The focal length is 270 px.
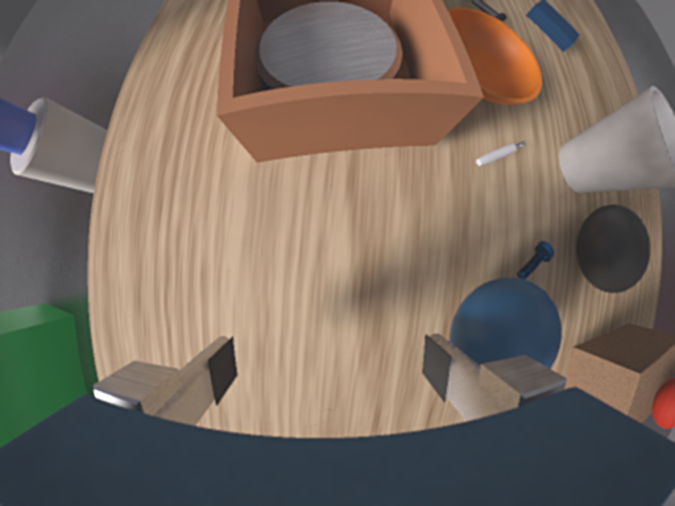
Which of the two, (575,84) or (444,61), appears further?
(575,84)

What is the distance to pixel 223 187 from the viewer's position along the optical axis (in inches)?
6.13

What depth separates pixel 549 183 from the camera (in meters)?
0.161

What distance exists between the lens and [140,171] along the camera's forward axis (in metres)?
0.154

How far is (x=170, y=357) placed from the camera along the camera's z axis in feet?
0.512

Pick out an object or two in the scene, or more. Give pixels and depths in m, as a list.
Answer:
- bolt (541, 254): 0.150 m
- can (326, 46): 0.118 m
- bin (347, 103): 0.100 m
- cup (611, 154): 0.104 m
- ball (508, 323): 0.102 m
- bowl (497, 57): 0.153 m

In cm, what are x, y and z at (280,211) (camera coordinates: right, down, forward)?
(-3.4, -2.4, 15.7)

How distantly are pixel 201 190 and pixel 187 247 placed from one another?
37 millimetres

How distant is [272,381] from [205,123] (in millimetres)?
177

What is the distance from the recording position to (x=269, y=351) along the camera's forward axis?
157 millimetres

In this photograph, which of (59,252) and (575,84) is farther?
(59,252)

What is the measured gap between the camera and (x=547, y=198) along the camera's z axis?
16.1 cm

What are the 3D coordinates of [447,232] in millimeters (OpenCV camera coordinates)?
(68, -13, 159)

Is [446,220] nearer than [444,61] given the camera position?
No

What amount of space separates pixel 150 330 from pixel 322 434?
0.140m

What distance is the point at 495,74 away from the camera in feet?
0.508

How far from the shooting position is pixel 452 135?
0.520 ft
